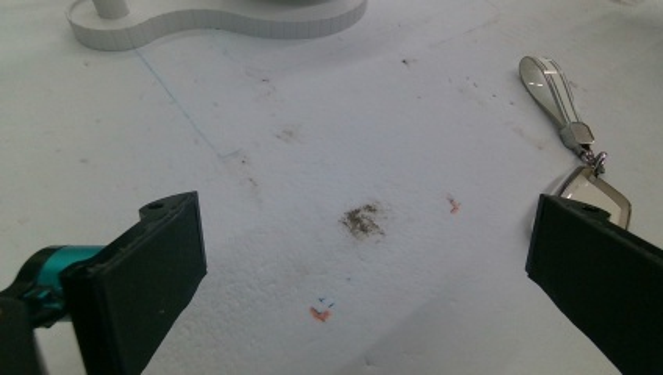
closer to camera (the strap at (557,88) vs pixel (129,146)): Pixel (129,146)
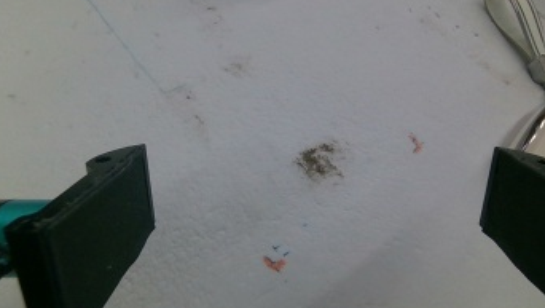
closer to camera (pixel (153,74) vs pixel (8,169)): Pixel (8,169)
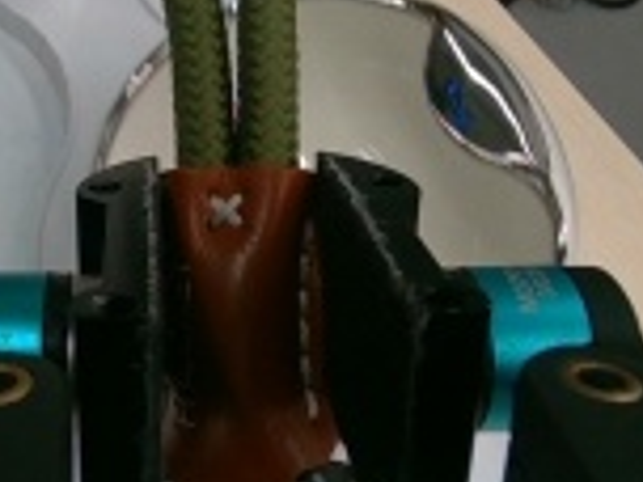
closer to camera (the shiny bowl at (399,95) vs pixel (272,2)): Pixel (272,2)
